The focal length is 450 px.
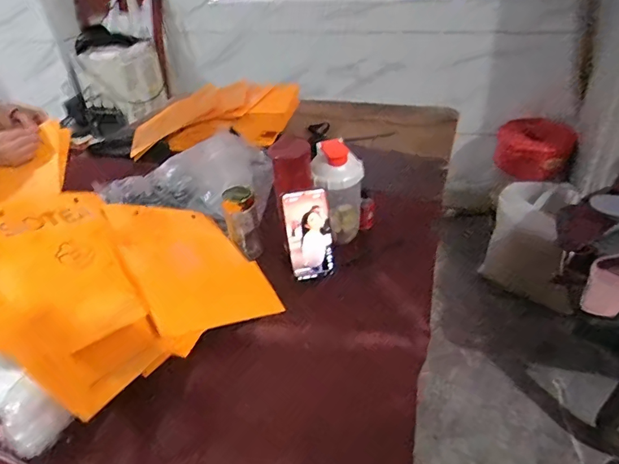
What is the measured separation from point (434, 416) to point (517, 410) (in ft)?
0.837

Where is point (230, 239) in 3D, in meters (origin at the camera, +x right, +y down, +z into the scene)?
(-0.150, 0.013, 0.840)

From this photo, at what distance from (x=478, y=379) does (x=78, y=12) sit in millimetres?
2581

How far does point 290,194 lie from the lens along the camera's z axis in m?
0.717

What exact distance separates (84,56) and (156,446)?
2065 mm

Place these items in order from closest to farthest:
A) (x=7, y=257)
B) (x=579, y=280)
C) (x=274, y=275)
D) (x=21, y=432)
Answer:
(x=21, y=432), (x=7, y=257), (x=274, y=275), (x=579, y=280)

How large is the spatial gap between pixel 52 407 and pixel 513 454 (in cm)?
118.4

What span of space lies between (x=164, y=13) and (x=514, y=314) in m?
2.113

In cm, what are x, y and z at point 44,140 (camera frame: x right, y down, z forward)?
(-64.3, -22.2, 108.3)

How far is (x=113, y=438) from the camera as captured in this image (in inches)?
20.58

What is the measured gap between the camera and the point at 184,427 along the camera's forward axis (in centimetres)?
55.3

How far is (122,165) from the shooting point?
122.5 centimetres

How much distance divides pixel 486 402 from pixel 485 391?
30 mm

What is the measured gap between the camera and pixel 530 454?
4.053 feet

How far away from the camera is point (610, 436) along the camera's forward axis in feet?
4.103

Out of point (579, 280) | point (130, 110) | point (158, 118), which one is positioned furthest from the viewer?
point (130, 110)

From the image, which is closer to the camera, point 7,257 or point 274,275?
point 7,257

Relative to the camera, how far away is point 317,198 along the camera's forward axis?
2.415ft

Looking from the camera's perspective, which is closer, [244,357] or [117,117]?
[244,357]

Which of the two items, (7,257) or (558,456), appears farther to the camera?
(558,456)

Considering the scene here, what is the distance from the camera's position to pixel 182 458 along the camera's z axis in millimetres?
515

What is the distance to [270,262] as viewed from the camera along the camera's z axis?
813 mm

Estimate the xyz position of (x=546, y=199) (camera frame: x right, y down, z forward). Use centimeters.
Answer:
(88.9, -12.2, 166.8)
